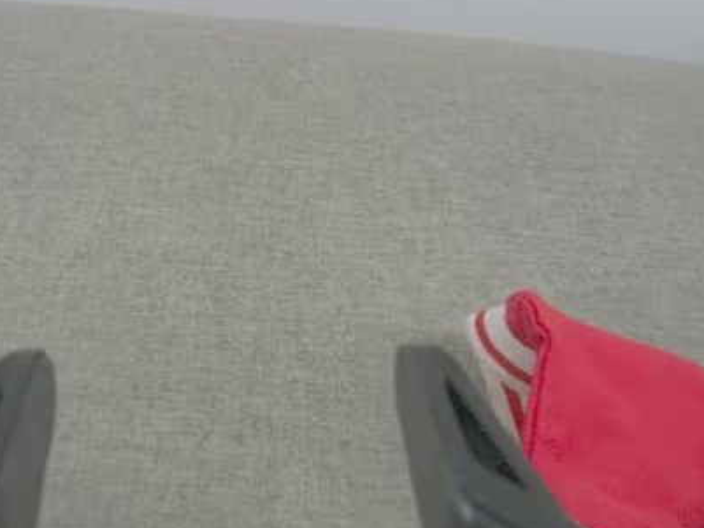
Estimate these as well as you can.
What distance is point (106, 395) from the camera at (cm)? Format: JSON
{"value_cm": 23.7}
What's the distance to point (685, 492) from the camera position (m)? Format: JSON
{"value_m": 0.240}
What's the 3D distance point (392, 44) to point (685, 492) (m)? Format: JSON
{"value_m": 0.221}
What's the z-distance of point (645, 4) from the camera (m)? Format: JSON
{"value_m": 0.557}
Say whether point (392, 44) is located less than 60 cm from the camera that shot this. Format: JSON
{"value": true}
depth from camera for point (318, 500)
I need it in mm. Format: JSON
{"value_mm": 225}
